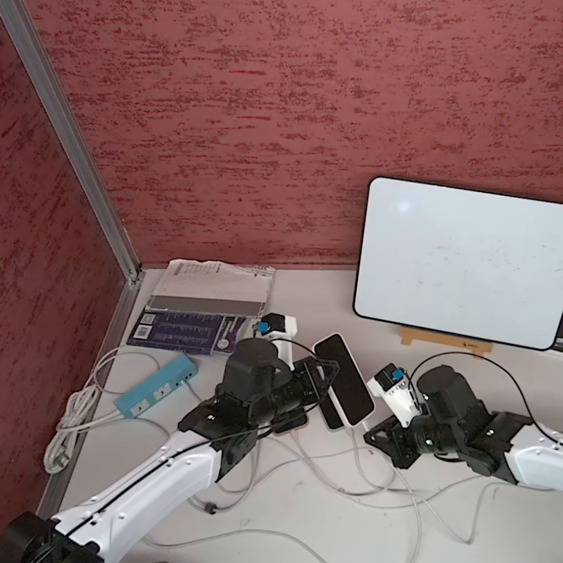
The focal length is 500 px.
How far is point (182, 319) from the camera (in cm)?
109.8
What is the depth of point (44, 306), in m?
0.92
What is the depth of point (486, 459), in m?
0.63
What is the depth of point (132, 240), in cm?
121.3
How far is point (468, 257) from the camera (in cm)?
97.6
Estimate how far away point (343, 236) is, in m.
1.20
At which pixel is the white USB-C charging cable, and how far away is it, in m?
(413, 562), 0.799 m
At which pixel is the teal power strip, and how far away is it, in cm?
(131, 404), 95.1 cm
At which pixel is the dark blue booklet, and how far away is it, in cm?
(205, 332), 106.9 cm
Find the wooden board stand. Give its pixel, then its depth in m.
(479, 348), 1.032 m
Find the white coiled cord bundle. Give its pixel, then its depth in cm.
(54, 457), 91.6 cm
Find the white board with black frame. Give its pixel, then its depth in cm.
(504, 269), 96.9 cm
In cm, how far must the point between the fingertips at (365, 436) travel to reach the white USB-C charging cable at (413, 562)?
20.8
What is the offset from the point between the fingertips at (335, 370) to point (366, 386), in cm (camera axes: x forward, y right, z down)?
-3.0, 5.0, 2.3
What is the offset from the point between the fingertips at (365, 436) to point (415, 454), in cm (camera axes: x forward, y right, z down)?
-7.3, 7.3, 0.9
